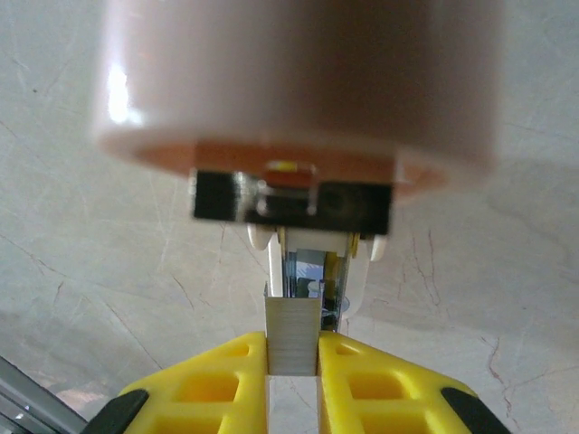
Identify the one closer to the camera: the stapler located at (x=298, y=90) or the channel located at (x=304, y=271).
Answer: The stapler.
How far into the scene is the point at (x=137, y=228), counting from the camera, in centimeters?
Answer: That's 11.2cm.
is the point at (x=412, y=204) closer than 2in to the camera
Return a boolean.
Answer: false
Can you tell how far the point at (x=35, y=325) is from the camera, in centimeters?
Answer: About 16.3cm.
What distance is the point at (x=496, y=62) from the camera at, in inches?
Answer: Somewhere near 2.6in.
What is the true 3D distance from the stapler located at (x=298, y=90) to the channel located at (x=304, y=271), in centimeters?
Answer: Straight line: 4.7cm.
